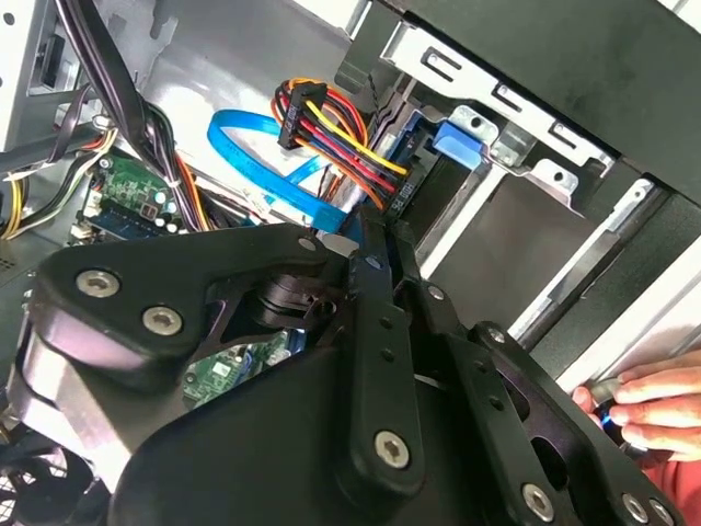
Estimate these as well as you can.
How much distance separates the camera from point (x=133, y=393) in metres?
0.067
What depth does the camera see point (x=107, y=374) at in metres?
0.066
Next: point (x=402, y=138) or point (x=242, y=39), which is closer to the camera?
point (x=402, y=138)
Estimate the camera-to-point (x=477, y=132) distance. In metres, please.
0.146
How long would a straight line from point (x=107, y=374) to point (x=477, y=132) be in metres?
0.128
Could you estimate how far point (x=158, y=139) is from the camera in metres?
0.231
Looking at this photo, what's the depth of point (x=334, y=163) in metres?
0.159
